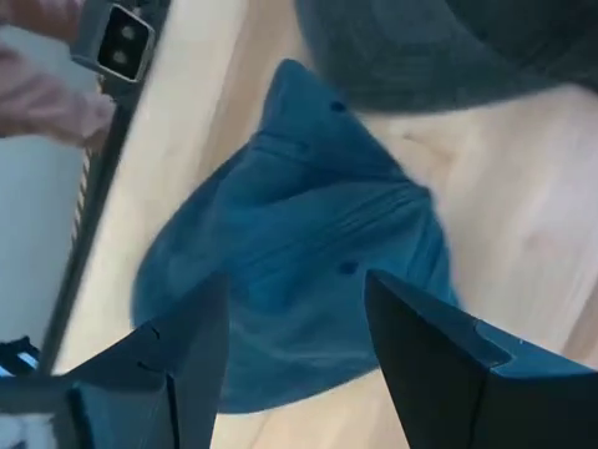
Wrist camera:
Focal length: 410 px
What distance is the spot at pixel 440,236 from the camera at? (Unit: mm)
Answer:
212
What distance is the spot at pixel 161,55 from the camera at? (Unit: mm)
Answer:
288
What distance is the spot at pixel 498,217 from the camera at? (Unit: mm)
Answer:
224
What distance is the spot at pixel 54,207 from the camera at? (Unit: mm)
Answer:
1285
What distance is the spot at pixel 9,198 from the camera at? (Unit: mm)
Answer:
1346
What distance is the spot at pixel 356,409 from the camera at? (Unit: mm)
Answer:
245
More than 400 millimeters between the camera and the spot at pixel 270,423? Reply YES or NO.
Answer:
NO
